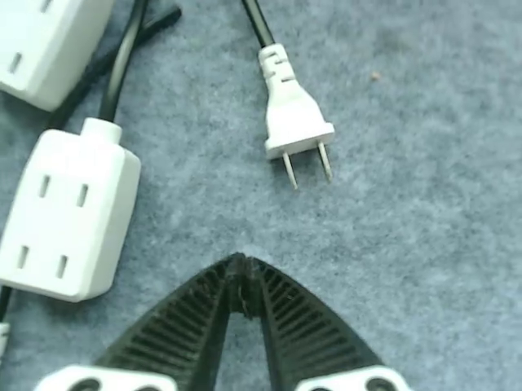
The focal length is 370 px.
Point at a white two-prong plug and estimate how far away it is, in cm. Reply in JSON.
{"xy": [298, 126], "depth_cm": 12.3}
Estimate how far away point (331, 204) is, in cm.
13.2
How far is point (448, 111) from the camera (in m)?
0.137
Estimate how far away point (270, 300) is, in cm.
10.1
